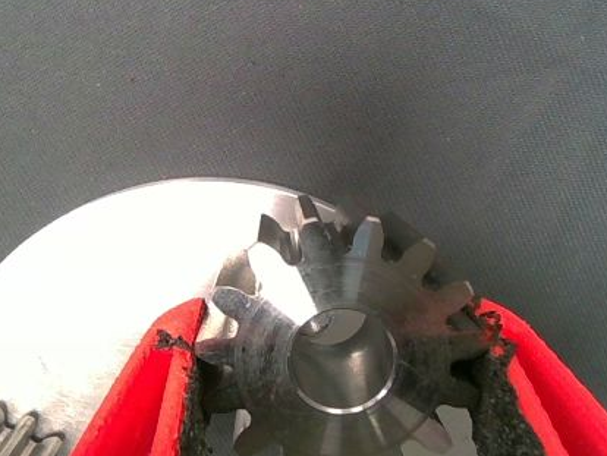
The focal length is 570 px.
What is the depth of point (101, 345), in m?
0.132
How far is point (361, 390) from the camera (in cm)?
7.9
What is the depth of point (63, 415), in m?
0.133
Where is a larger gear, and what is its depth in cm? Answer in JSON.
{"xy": [339, 358], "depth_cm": 8.1}
